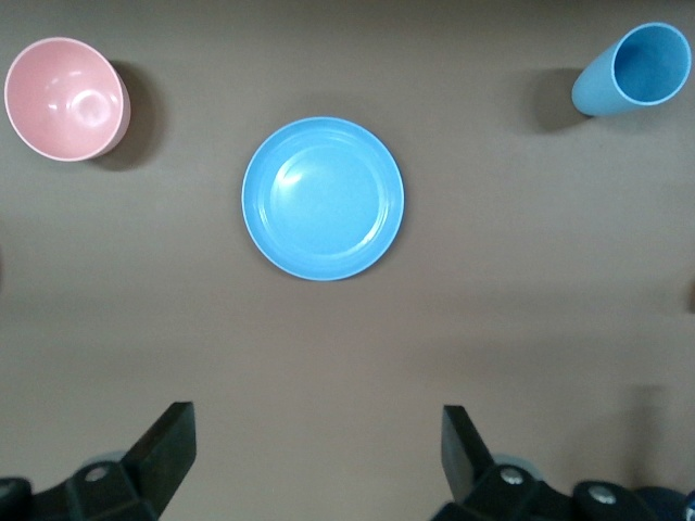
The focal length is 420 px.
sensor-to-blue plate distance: 532 mm
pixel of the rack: not in frame
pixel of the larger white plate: larger white plate not found
